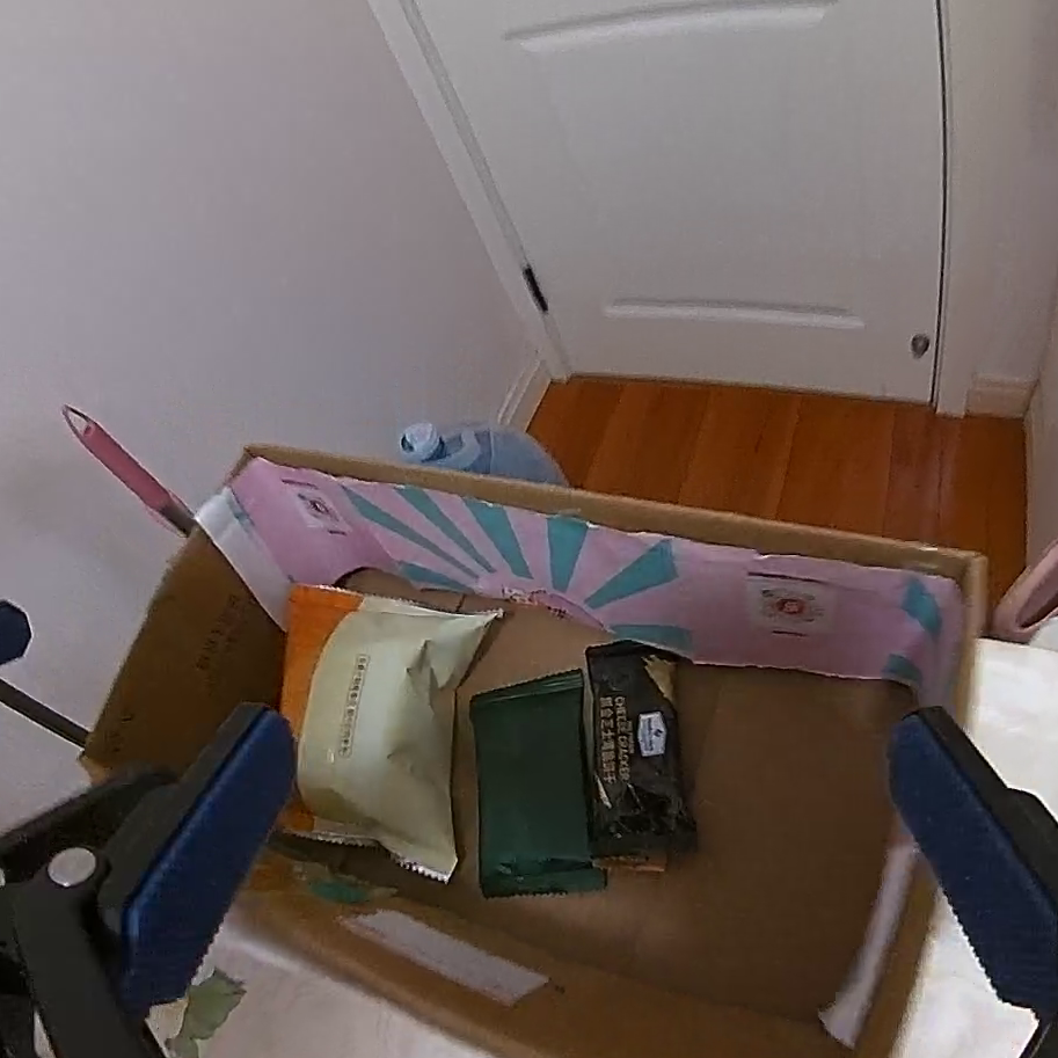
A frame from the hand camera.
Prompt: Of the dark green packet at (530, 754) and the cardboard box at (672, 996), which sits deeper in the scene?
Response: the dark green packet

Prompt: In this image, is the black snack packet at (640, 812) narrower than 90 millimetres? (Y/N)
Response: Y

